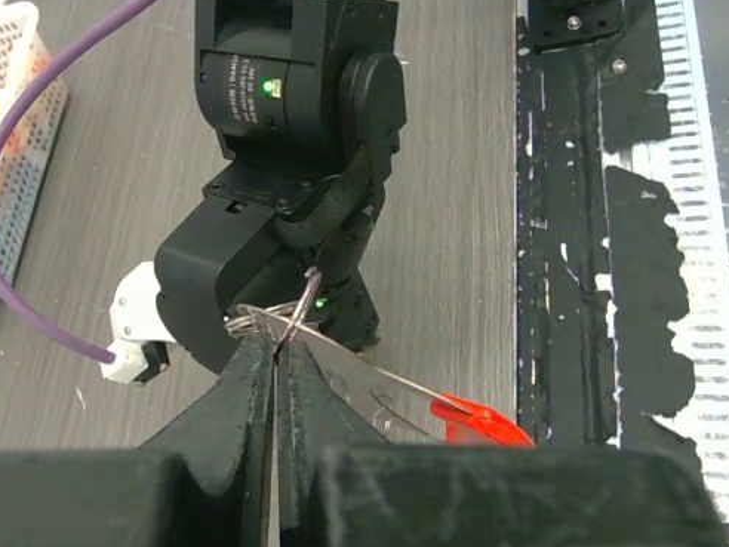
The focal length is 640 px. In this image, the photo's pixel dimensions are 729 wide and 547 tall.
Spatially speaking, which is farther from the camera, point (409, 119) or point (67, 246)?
point (67, 246)

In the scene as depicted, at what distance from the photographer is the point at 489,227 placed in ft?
1.64

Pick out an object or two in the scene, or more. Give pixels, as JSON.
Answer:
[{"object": "thin grey metal keyring", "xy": [265, 319]}]

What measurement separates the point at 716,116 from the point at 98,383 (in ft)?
1.75

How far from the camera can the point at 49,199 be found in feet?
2.19

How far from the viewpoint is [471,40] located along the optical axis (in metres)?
0.57

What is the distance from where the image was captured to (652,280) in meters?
0.45

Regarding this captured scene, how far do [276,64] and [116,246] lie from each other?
1.390 feet

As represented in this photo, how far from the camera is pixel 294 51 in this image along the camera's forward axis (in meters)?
0.24

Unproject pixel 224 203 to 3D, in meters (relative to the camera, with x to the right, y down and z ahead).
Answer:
(-0.061, -0.030, 0.273)

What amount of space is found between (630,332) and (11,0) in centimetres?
91.6

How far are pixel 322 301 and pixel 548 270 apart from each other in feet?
0.67

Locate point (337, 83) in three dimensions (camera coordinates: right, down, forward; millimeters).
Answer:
(-11, -75, 252)

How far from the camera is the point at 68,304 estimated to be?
0.60 m

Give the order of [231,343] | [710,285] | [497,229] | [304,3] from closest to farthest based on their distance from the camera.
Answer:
[304,3], [231,343], [710,285], [497,229]

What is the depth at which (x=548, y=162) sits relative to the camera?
1.656 feet

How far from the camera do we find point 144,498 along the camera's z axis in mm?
33

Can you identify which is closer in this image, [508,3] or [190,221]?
[190,221]
